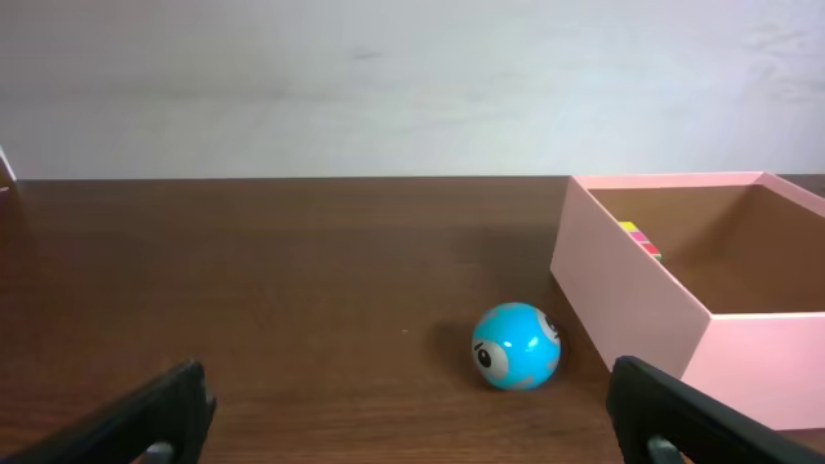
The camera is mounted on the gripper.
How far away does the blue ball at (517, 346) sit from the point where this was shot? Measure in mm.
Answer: 264
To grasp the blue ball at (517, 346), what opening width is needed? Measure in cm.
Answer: 5.6
